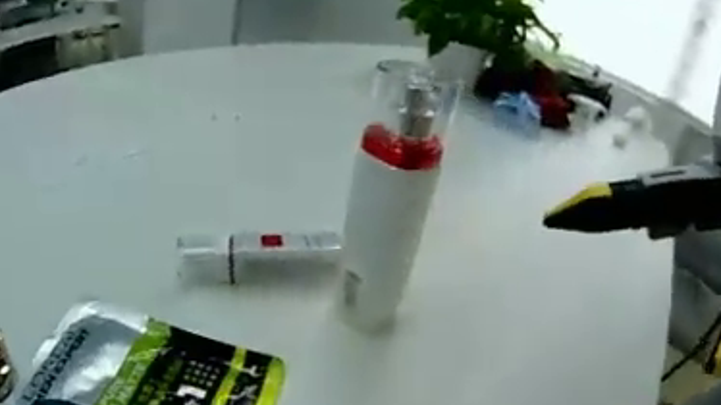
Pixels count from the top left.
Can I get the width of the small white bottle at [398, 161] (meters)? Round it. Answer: Somewhere near 0.04 m.
